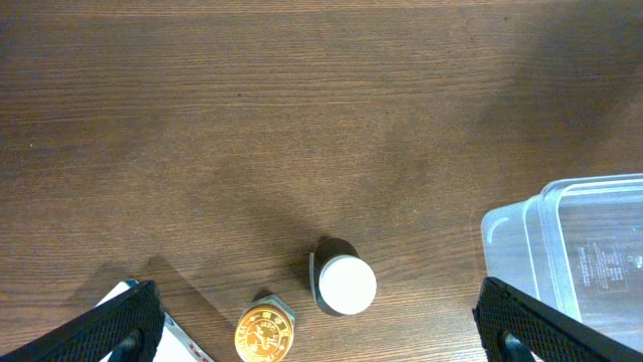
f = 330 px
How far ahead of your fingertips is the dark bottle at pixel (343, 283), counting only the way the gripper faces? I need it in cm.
6.2 cm.
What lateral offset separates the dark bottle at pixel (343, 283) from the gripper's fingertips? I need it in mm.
It comes to 13 mm to the right.
